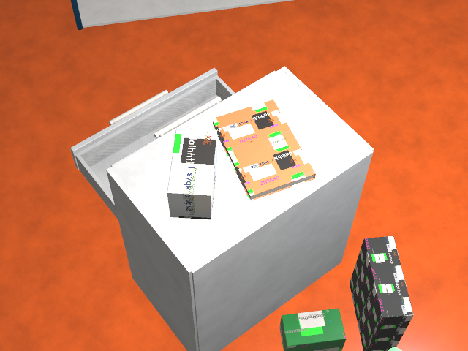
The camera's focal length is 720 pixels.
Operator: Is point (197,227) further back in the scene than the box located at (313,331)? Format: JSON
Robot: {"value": false}
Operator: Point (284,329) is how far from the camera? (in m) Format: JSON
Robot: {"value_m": 1.45}
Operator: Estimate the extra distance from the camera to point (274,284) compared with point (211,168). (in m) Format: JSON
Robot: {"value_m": 0.27}
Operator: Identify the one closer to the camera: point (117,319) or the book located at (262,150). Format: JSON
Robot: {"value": "book located at (262,150)"}
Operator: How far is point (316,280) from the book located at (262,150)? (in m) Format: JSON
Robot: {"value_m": 0.46}
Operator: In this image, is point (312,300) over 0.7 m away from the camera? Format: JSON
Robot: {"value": true}
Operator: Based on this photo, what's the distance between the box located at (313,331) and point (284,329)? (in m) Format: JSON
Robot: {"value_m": 0.06}
